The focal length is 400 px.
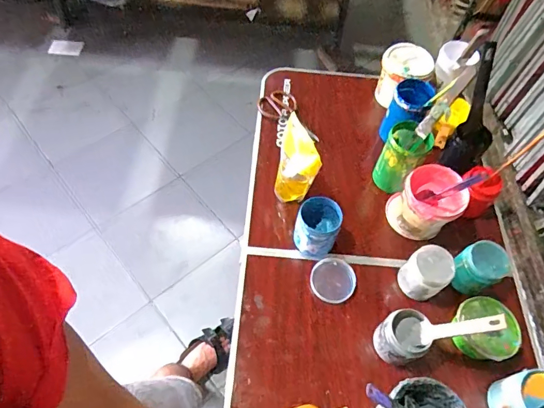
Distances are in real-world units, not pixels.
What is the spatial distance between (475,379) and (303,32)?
73.71 inches

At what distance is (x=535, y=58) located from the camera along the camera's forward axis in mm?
1708

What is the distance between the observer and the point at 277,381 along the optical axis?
74.5 cm

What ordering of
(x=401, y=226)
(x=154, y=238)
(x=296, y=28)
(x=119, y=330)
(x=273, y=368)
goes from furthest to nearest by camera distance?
1. (x=296, y=28)
2. (x=154, y=238)
3. (x=119, y=330)
4. (x=401, y=226)
5. (x=273, y=368)

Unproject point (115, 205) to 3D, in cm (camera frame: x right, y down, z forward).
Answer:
(-72.8, 0.6, 187.1)

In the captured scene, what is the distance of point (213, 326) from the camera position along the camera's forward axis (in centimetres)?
140.8

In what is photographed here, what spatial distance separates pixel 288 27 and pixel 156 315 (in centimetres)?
161.9

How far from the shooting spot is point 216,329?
4.610ft

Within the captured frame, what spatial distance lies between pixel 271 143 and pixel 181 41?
1.486 m

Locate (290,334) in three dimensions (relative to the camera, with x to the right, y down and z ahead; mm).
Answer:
(36, 258, 800)

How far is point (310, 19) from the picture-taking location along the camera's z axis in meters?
2.183

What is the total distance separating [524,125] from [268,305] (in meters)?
1.572

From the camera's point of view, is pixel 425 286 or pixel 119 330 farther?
pixel 119 330

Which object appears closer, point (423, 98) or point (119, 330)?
point (423, 98)

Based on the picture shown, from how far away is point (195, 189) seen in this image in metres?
1.932

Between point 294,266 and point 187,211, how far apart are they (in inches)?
37.64

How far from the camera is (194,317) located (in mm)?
1429

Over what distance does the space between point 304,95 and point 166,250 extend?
85.0 centimetres

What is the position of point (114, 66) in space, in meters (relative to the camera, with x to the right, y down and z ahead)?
(-0.872, -0.760, 2.235)

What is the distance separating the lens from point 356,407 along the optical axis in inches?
28.64

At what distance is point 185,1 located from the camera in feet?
6.846

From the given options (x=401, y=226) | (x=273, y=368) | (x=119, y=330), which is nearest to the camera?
(x=273, y=368)

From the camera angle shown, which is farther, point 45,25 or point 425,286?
point 45,25
